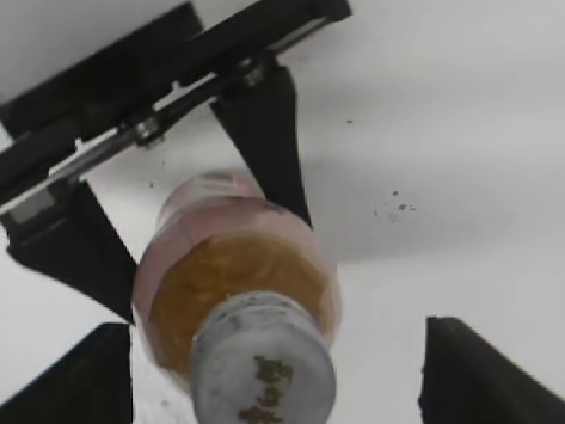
(1) How distant is the white cap @ (263, 385) from the gripper fingertips? Tell me briefly.
Solution: Roughly 0.6 centimeters.
